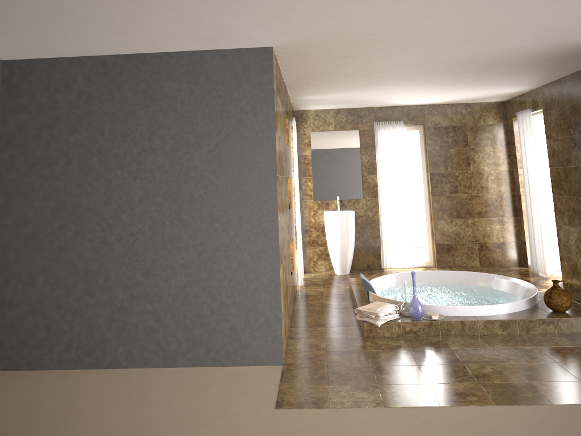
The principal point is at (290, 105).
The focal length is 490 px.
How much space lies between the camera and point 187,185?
13.0 feet

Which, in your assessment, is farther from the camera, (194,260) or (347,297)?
(347,297)

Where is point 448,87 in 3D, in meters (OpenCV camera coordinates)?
(2.05, -0.23, 6.35)

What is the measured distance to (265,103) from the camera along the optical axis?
404 cm

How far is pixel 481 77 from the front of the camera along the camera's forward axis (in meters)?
5.76

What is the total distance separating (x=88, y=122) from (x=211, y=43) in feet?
4.05

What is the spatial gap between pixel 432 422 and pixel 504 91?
4956 mm

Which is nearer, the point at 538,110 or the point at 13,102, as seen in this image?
the point at 13,102

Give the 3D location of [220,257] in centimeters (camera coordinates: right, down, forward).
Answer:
(-55, 120, 387)

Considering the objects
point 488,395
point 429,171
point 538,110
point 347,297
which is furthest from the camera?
point 429,171

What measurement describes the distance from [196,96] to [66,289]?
1839mm

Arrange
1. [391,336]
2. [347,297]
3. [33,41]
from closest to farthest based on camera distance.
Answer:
[33,41] < [391,336] < [347,297]

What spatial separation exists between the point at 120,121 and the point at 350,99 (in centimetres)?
371

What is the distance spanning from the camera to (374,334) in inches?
170

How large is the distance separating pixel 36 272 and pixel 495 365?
3.59 m

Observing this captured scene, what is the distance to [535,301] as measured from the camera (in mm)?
4703

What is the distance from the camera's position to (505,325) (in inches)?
168

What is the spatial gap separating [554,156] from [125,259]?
5.23 metres

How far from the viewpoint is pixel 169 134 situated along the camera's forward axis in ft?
13.3

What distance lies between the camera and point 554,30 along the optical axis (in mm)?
3963

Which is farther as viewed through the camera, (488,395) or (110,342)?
(110,342)

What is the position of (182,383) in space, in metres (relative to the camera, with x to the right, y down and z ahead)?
(-0.76, 1.96, 3.46)

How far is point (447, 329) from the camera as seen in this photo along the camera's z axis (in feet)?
14.0
